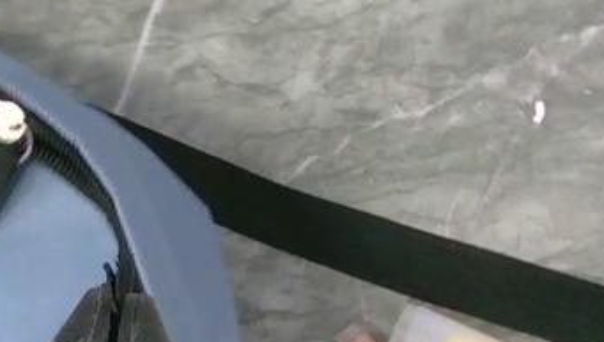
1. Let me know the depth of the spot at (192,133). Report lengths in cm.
31.7 cm
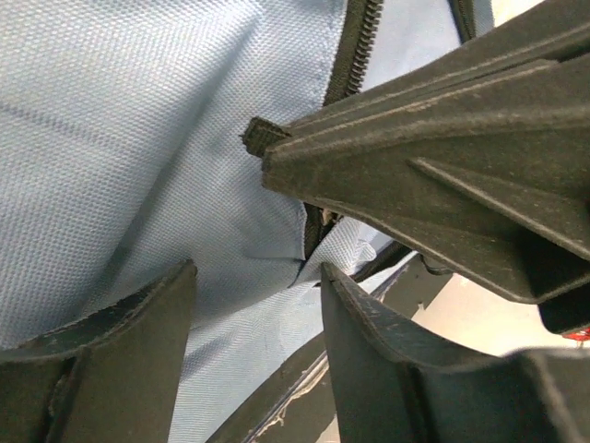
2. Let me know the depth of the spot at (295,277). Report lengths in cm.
19.9 cm
